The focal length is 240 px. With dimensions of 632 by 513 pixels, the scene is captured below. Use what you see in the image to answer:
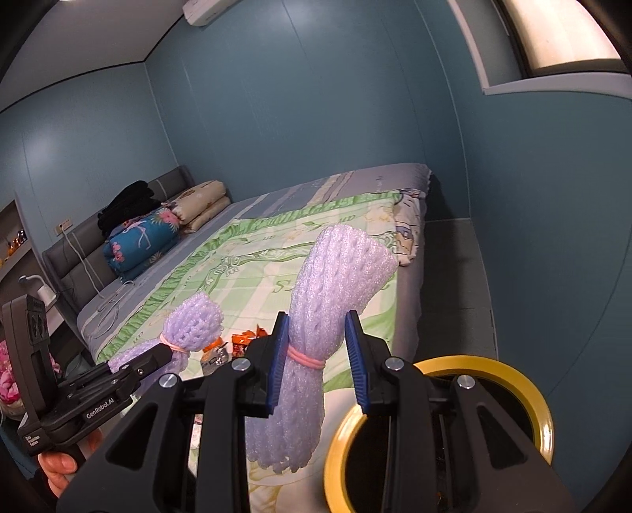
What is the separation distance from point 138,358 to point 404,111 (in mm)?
1685

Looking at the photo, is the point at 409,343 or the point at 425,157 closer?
the point at 409,343

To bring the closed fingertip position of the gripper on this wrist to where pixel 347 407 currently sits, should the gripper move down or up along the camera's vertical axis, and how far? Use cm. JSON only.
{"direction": "down", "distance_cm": 20.1}

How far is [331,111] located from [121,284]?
2.015 metres

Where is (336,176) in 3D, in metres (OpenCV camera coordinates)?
(0.138, -0.573, 1.675)

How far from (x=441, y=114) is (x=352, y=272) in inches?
63.15

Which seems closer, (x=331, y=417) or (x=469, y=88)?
(x=331, y=417)

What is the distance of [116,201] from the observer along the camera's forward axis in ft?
4.418

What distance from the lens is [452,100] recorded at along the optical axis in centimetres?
110.4

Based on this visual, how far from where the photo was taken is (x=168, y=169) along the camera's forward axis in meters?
2.229

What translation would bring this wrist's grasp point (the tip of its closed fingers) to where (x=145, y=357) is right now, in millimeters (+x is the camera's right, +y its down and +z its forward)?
(-143, 47, 21)

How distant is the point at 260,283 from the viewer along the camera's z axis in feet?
2.424

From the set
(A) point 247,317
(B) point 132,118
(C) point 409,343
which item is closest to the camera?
(C) point 409,343

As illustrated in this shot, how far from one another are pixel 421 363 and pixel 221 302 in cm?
64.1

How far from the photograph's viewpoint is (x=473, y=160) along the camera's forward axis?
40.63 inches

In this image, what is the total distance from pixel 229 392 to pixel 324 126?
1.792 m

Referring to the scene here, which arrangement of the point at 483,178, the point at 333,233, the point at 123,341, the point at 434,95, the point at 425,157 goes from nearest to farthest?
1. the point at 333,233
2. the point at 123,341
3. the point at 483,178
4. the point at 434,95
5. the point at 425,157

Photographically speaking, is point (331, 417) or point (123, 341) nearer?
point (331, 417)

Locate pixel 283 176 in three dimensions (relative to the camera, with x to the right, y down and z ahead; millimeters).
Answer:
(-287, -661, 1943)

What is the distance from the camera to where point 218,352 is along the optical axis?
1.519 feet

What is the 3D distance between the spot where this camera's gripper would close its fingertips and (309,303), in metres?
0.021

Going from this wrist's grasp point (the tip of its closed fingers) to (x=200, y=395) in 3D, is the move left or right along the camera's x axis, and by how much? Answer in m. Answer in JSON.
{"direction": "left", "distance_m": 0.039}

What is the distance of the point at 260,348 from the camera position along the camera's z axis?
0.092 meters

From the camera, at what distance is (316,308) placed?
4.42 inches

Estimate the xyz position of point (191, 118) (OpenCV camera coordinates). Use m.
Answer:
(-1.266, -1.383, 1.913)

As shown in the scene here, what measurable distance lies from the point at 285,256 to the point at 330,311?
0.715m

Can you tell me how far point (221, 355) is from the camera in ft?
1.536
